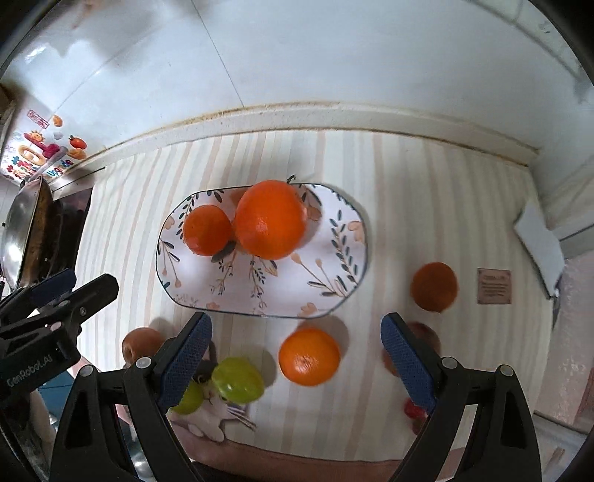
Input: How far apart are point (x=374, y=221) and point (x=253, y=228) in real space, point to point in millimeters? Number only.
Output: 152
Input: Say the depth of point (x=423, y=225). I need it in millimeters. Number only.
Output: 262
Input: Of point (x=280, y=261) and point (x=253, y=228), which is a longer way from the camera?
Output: point (x=280, y=261)
